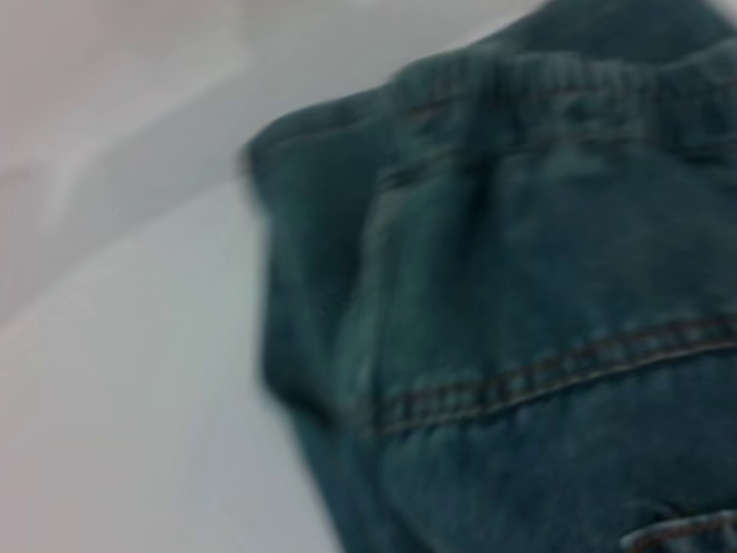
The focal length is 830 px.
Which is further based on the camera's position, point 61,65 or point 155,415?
point 61,65

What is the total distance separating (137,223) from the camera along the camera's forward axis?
0.39 metres

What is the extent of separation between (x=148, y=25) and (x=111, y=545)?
0.892 ft

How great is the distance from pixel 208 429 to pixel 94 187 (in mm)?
153

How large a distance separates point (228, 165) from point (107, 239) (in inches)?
2.58

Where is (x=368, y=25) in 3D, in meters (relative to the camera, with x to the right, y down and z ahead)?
(0.000, -0.113, 0.382)

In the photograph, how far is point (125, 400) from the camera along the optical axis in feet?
1.11

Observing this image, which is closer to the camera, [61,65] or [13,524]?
[13,524]

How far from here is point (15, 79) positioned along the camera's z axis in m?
0.48

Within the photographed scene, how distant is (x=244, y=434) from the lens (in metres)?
0.31

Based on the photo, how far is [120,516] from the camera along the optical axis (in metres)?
0.31

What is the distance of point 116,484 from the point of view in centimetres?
32.1

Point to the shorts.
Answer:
[578,353]

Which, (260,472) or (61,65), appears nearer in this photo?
(260,472)

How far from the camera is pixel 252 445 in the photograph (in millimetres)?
304

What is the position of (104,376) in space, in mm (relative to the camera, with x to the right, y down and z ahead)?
(-108, 41, 348)

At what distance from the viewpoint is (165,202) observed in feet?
1.26

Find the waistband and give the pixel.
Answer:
[563, 83]

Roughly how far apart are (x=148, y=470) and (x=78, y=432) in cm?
4.2
